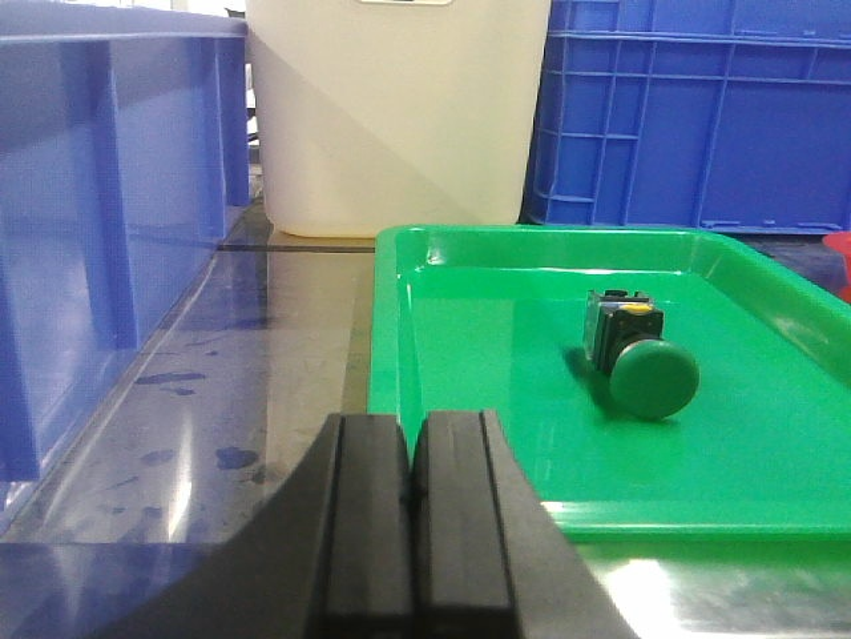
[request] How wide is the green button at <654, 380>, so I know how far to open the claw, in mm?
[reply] 37 millimetres.
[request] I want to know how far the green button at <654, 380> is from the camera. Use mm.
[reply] 285 millimetres.
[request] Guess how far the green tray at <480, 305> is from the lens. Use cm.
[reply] 42.2 centimetres.
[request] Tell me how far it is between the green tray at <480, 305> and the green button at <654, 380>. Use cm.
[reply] 15.2 centimetres.
